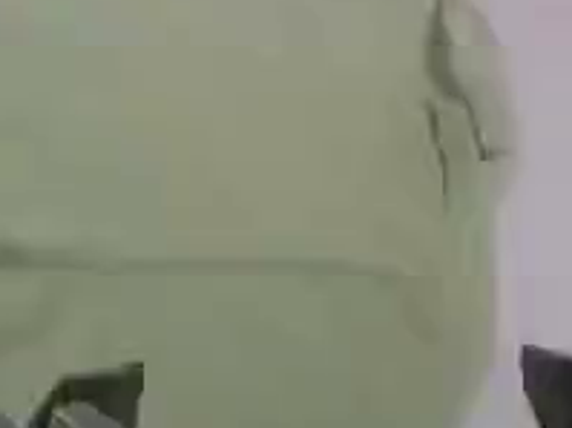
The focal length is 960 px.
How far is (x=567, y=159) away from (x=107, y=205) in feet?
0.673

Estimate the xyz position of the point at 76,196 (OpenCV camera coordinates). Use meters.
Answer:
(-0.079, -0.007, 0.364)

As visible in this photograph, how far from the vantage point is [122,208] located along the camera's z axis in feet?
1.184

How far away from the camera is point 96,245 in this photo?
13.31 inches

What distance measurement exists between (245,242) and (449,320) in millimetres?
79

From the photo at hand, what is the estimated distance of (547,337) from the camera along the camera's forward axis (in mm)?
321

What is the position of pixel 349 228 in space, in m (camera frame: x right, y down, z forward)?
(0.024, 0.005, 0.362)

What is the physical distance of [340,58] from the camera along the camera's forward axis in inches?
19.31

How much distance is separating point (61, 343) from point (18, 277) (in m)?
0.035

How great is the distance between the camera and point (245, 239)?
13.78 inches

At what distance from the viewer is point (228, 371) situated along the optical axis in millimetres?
295

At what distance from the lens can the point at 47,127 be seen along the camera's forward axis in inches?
16.07

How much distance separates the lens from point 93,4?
1.729 ft

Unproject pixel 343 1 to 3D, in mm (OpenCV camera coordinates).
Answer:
(34, -125, 557)

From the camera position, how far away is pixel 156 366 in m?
0.294
